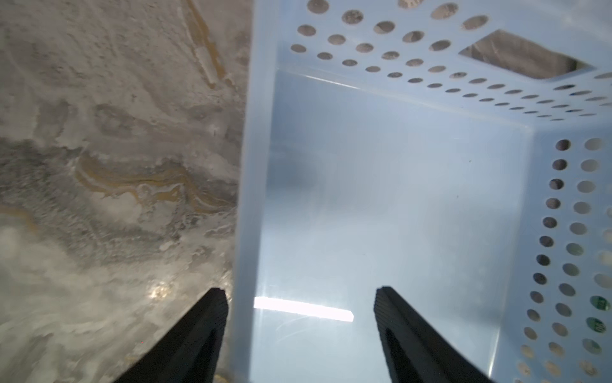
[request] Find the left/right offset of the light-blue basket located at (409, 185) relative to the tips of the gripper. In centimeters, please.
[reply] Probably 7.9 cm right.
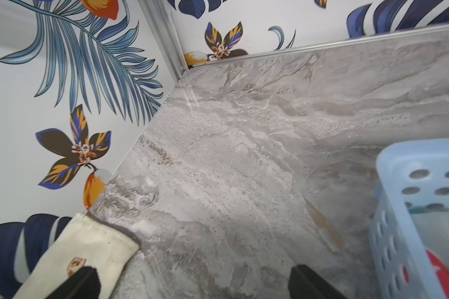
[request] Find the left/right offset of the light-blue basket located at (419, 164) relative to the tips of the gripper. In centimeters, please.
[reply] Probably 12.2 cm right.
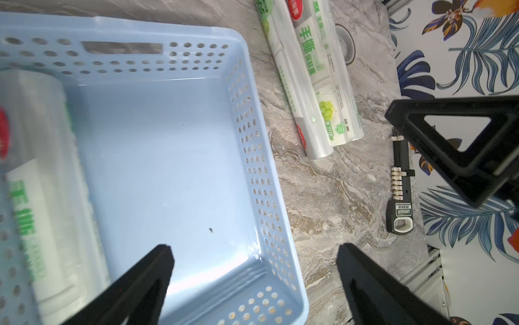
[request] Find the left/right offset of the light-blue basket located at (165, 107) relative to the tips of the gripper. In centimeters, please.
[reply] Probably 12.2 cm left.
